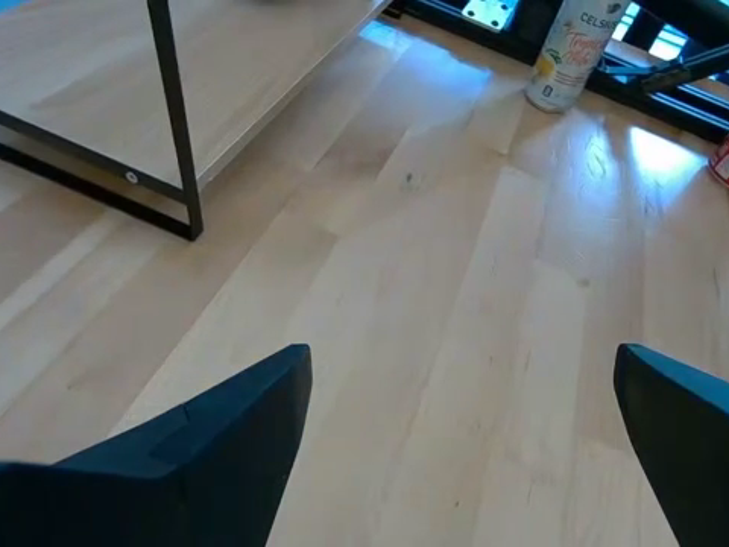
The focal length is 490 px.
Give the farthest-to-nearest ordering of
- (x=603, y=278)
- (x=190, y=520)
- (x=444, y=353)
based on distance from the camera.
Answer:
1. (x=603, y=278)
2. (x=444, y=353)
3. (x=190, y=520)

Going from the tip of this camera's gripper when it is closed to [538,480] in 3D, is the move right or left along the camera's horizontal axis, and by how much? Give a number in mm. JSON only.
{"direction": "right", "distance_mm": 78}

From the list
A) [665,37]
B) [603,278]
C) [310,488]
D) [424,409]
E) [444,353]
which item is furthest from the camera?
[665,37]

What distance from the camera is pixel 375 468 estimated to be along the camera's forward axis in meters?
0.260

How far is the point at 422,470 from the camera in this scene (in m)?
0.263

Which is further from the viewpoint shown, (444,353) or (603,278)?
(603,278)

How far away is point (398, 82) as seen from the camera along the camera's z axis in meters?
0.488

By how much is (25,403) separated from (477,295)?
26.5 centimetres

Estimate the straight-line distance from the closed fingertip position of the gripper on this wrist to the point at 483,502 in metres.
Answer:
0.186

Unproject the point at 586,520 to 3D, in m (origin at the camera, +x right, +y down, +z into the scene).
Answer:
(0.123, 0.137, 0.258)

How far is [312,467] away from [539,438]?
0.441 feet

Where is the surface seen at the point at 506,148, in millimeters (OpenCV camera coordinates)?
(135, -119, 456)

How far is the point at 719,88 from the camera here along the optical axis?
0.608 m

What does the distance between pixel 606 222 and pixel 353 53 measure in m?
0.300

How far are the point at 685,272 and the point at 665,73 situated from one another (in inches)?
10.27

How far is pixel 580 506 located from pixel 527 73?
0.464 m

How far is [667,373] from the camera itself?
0.082 m

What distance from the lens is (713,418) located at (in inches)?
2.72

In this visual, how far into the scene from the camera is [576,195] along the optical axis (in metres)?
0.430

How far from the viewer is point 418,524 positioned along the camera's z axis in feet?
0.808

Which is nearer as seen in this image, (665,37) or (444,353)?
(444,353)

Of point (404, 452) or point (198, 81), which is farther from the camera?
point (198, 81)

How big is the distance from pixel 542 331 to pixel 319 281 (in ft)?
0.514

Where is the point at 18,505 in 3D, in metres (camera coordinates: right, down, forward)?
(-0.027, 0.018, 0.041)

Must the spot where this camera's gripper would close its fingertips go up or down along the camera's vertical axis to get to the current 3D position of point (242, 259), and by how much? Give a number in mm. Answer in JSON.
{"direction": "up", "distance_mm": 30}

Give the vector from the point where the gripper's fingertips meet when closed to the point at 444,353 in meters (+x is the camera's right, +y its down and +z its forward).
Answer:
(0.030, 0.030, 0.202)

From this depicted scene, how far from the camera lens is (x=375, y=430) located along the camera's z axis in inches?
10.74
